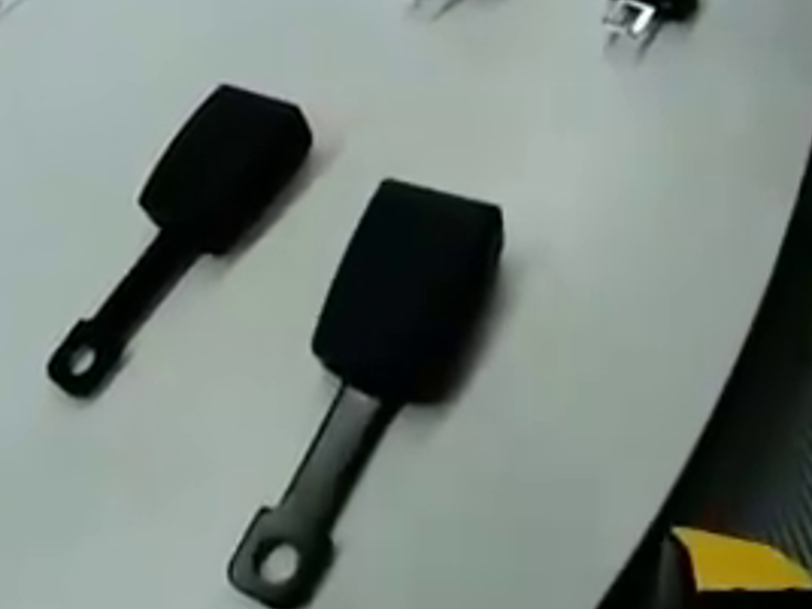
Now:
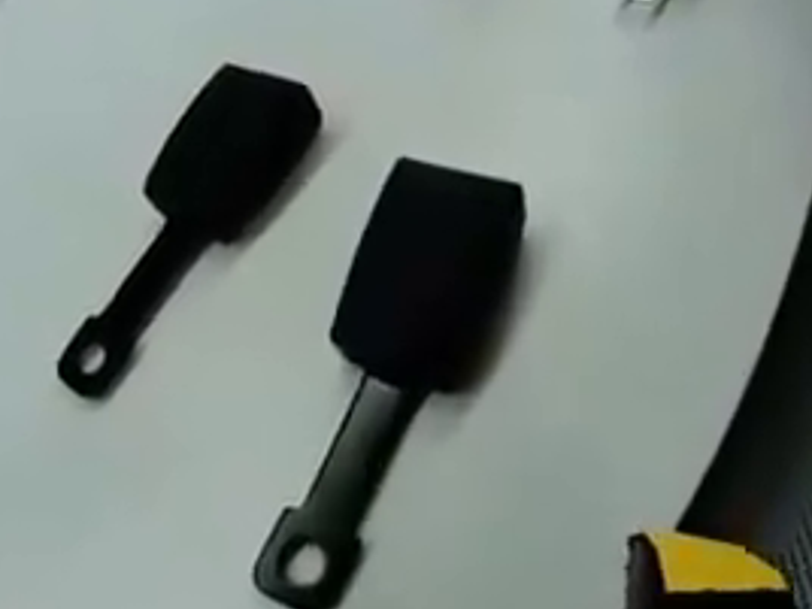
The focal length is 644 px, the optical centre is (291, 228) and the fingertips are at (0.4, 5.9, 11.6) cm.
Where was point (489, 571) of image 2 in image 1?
[457, 575]
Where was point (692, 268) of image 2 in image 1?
[666, 291]
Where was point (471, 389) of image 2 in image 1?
[446, 401]
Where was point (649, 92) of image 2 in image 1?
[634, 123]
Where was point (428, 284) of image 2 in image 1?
[406, 298]
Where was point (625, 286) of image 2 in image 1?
[600, 306]
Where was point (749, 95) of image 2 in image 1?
[730, 128]
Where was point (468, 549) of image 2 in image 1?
[437, 554]
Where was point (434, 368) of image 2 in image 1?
[411, 380]
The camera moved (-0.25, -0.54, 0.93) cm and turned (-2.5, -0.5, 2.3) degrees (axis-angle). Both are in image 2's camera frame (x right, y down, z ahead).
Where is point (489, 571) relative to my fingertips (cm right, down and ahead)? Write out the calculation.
In image 1: (457, 575)
Lens distortion: large, but it mostly cancels out here
Corrected for the turn = (457, 575) rotated by (2.5, 0.5, -2.3) degrees = (472, 533)
Parallax in y = 533 - 571 = -38 px
Pixels from centre = 533 - 228 = 305 px
Depth = (focal length * move down - pixels from centre * move ahead) / parallax = (644 * (-0.54) - 305 * 0.93) / (-38) = (-347.76 - 283.65) / (-38) = -631.41 / (-38) = 16.6 cm
Right of the camera ~ 5.9 cm
Down from the camera ~ 10.2 cm
Offset = (right, down, depth) - fingertips = (5.9, 10.2, 16.6) - (0.4, 5.9, 11.6) = (5.5, 4.3, 5.0) cm
Between the fingers? no
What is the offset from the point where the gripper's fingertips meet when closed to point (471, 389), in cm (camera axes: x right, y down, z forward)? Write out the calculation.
In image 1: (446, 401)
Lens distortion: small
Corrected for the turn = (446, 401) rotated by (2.5, 0.5, -2.3) degrees = (457, 365)
Parallax in y = 365 - 389 = -24 px
Pixels from centre = 365 - 228 = 137 px
Depth = (focal length * move down - pixels from centre * move ahead) / parallax = (644 * (-0.54) - 137 * 0.93) / (-24) = (-347.76 - 127.41) / (-24) = -475.17 / (-24) = 19.8 cm
Right of the camera ~ 5.8 cm
Down from the camera ~ 5.2 cm
Offset = (right, down, depth) - fingertips = (5.8, 5.2, 19.8) - (0.4, 5.9, 11.6) = (5.4, -0.7, 8.2) cm
Between the fingers? no
